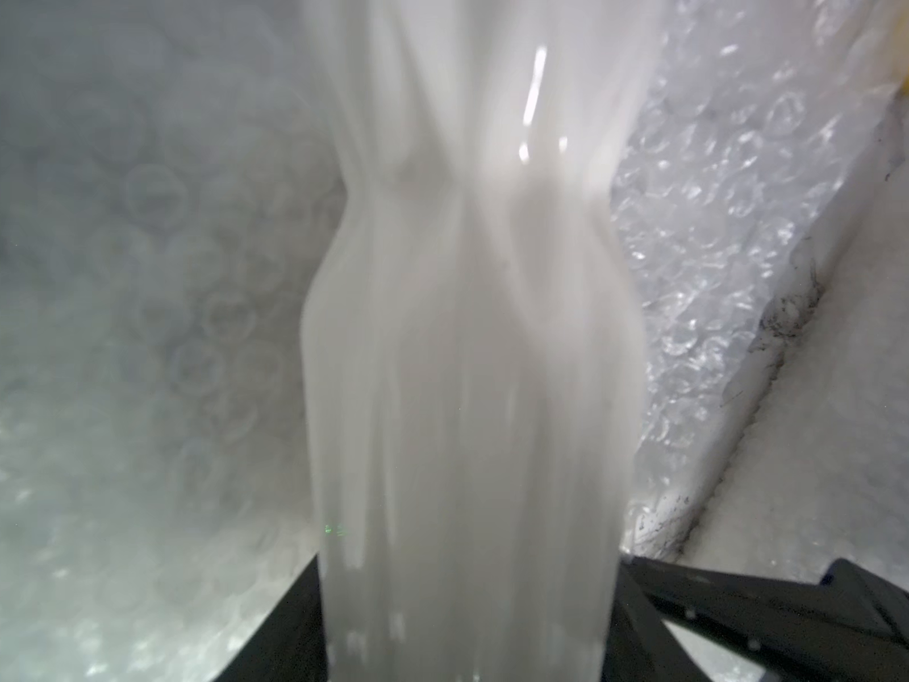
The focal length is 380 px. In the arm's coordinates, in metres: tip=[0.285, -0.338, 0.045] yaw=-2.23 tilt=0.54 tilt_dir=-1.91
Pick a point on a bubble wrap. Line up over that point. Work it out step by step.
Bubble wrap: at (776, 81)
Going straight down, the gripper lands at: (398, 489)
Gap right in the picture: about 0.163 m
Gap up in the picture: about 0.125 m
Picture right, in the arm's axes = (cos(yaw), sin(yaw)) = (cos(-2.23), sin(-2.23)) = (-0.612, -0.790)
Picture up, in the arm's axes = (-sin(yaw), cos(yaw)) = (0.790, -0.612)
Move = gap right * picture right + gap up * picture up = 0.163 * (-0.612, -0.790) + 0.125 * (0.790, -0.612) = (-0.001, -0.205) m
New position = tip + move = (0.285, -0.338) + (-0.001, -0.205) = (0.284, -0.543) m
Length of the move = sqrt((-0.001)^2 + (-0.205)^2) = 0.205 m
Lined up before the move (within 0.02 m)? 0.205 >= 0.02, so no
